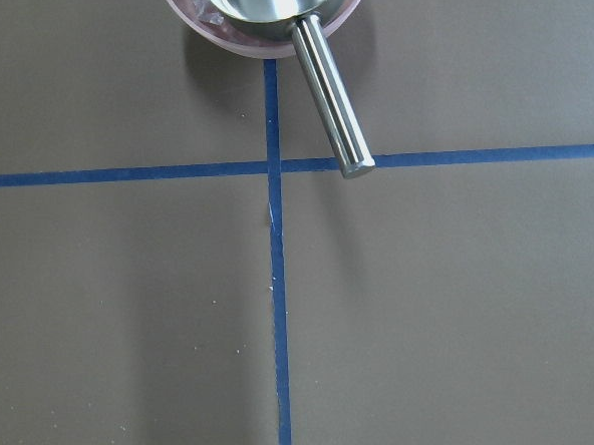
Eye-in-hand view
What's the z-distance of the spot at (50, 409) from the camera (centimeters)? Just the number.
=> 37
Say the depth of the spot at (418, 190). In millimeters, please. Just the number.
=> 359
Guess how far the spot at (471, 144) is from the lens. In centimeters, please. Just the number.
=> 36
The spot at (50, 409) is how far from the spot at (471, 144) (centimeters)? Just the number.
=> 39
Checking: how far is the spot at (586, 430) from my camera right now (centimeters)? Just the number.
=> 35
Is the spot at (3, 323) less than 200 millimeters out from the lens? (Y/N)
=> N
